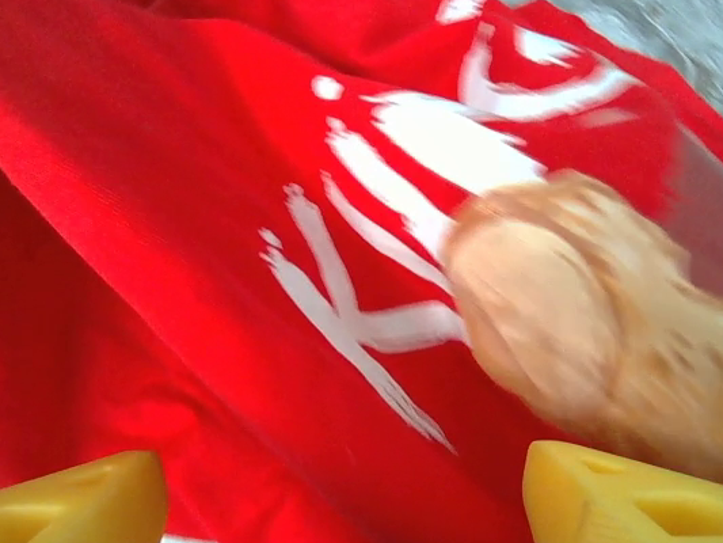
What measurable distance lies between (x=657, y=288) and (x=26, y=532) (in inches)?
4.02

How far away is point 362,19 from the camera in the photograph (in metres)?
0.163

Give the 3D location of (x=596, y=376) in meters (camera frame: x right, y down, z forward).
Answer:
(0.041, 0.018, 0.093)

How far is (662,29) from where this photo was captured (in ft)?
0.809

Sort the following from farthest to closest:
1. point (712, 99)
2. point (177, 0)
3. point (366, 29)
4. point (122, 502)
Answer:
point (712, 99) > point (177, 0) > point (366, 29) > point (122, 502)

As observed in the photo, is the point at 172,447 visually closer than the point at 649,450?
No

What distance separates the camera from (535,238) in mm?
96

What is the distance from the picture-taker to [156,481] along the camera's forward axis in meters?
0.090

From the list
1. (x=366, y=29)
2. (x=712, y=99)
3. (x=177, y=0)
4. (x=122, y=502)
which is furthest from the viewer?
(x=712, y=99)

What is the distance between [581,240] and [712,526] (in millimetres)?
45

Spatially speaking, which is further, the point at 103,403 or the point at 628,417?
the point at 103,403

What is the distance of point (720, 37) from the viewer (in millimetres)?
245

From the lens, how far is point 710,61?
24.1cm

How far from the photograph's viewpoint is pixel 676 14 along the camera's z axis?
0.816ft

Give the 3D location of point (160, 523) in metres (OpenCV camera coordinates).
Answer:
(-0.036, 0.045, 0.092)

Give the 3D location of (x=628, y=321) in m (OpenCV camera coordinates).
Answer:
(0.044, 0.008, 0.090)

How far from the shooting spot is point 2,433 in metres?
0.158

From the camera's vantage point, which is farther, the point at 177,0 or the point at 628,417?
the point at 177,0

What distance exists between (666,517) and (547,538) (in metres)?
0.020

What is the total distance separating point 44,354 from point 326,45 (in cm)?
13.7

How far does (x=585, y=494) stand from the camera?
74 millimetres

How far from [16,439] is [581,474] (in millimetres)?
164
